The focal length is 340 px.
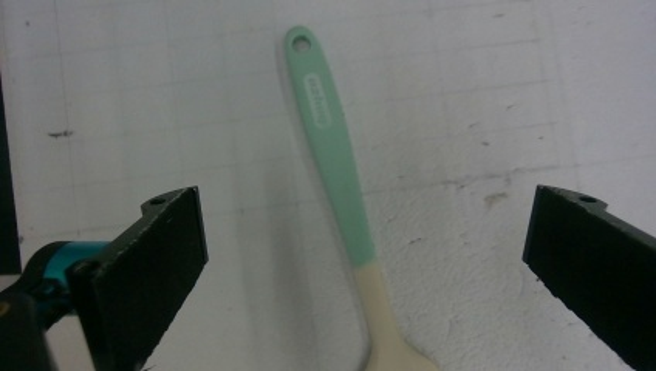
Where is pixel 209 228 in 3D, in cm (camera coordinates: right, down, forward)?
(-5.0, 1.8, 14.0)

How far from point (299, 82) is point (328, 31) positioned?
0.086 feet

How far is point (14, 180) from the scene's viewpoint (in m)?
0.138

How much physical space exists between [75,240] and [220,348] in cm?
7.5

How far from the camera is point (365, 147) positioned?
0.144m

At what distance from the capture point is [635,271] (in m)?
0.064

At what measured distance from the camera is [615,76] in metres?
0.148

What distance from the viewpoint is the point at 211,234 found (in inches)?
5.52

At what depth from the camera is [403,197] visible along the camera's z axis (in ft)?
0.469

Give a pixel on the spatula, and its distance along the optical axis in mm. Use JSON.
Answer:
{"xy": [333, 147], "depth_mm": 141}

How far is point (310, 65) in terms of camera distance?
14.4cm

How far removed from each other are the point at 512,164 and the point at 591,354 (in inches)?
3.42

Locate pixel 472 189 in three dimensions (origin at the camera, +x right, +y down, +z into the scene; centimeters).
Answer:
(6.2, 0.2, 14.4)

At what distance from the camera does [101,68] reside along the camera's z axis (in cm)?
14.3

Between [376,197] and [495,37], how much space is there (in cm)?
8.9
